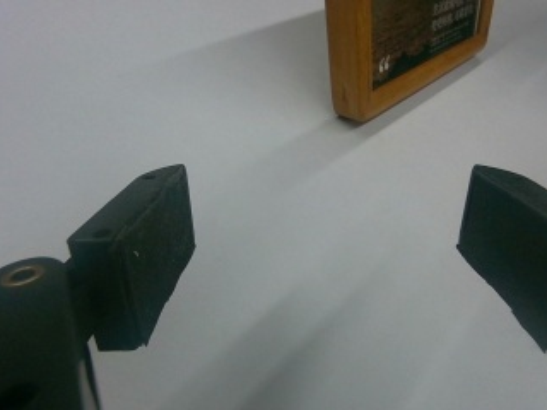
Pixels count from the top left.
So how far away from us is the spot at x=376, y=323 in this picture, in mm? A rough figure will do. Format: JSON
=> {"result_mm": 144}
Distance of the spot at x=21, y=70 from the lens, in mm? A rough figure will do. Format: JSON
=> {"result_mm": 204}
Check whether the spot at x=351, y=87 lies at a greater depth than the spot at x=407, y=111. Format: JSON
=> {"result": false}
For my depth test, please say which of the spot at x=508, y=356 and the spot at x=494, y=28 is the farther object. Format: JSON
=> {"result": "spot at x=494, y=28"}
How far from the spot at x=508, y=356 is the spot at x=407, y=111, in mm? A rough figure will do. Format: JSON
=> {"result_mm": 156}
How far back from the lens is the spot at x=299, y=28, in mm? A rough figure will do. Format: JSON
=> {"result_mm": 281}
